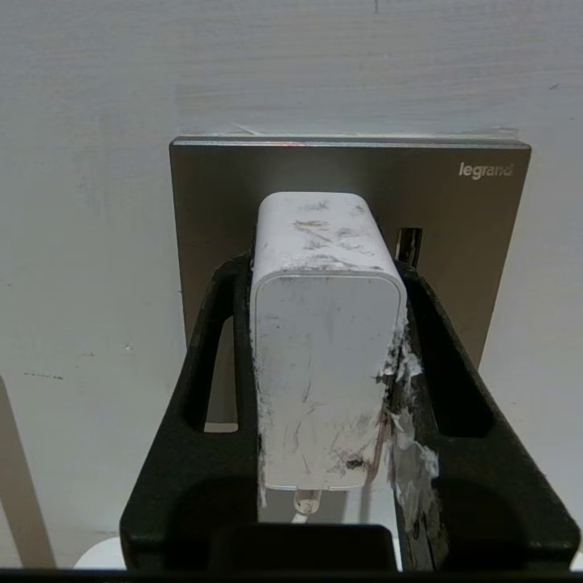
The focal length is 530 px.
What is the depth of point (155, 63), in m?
0.13
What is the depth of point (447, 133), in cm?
13.8
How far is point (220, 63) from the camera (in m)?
0.13
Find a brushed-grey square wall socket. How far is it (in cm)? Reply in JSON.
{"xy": [464, 235], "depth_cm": 14.3}
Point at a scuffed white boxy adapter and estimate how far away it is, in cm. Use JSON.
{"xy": [322, 341], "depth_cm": 10.2}
